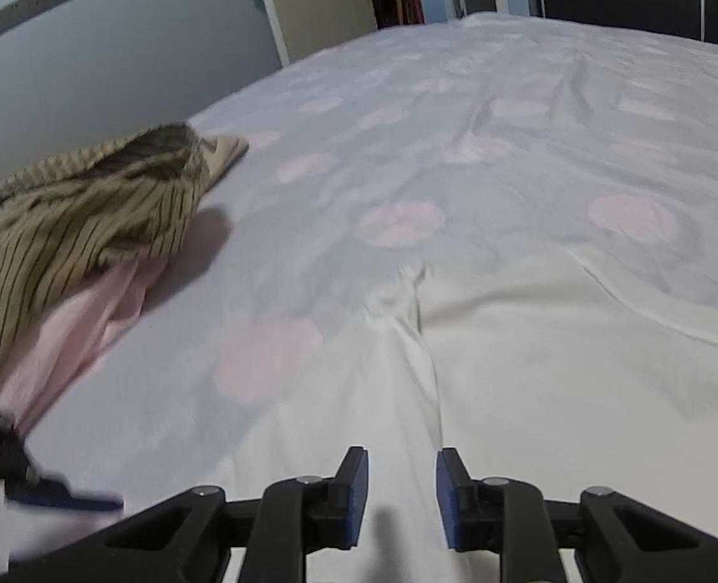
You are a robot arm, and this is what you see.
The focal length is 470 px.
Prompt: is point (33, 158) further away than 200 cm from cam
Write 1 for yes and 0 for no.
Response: 0

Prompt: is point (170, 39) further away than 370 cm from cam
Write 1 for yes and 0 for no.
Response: 0

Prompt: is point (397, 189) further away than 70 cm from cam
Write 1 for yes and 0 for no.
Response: 0

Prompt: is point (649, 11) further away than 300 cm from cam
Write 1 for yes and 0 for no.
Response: 0

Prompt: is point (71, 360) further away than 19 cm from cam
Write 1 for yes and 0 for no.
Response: 1

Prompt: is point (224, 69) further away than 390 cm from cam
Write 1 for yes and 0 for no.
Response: 0

